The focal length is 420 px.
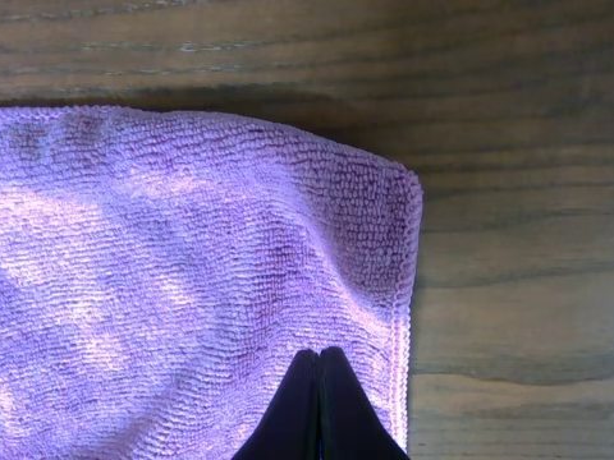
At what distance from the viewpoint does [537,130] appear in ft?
0.365

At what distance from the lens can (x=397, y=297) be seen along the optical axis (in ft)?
0.379

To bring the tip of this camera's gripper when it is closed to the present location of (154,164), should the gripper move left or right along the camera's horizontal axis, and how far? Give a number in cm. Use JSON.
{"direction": "left", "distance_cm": 4.1}

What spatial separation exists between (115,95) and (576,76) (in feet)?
0.410

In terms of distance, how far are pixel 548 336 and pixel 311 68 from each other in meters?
0.108

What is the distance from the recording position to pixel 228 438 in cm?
14.2

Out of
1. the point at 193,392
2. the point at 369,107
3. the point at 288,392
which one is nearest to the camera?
the point at 288,392

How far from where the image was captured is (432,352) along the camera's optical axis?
0.131 meters

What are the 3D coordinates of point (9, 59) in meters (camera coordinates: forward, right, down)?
(0.116, -0.083, -0.048)

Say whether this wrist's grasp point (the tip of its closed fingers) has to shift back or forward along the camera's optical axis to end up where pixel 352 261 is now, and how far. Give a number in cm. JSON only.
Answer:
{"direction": "forward", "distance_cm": 1.7}

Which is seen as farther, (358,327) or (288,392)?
(358,327)

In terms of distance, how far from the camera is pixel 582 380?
0.130 meters

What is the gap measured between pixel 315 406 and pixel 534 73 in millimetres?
99

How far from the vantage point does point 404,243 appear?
110 millimetres

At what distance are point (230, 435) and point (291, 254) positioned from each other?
0.070m

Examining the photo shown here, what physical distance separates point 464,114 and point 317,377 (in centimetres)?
7.9

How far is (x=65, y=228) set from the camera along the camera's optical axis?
123 mm

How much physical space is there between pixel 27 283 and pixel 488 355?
14.7 centimetres

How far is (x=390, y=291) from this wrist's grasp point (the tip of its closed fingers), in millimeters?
34

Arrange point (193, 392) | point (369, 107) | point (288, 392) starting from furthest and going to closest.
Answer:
point (193, 392) → point (369, 107) → point (288, 392)

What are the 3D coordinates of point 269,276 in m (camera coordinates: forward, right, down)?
(0.124, -0.011, 0.014)

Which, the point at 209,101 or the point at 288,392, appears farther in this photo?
the point at 209,101

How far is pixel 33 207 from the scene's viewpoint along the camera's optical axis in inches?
4.76

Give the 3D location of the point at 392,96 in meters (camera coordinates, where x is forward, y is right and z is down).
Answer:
(0.112, 0.023, -0.036)

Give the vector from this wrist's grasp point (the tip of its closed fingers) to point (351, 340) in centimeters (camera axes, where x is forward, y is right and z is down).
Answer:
(3.2, 1.3, -0.1)

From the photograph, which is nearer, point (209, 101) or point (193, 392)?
point (209, 101)

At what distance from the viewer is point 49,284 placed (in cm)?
13.0
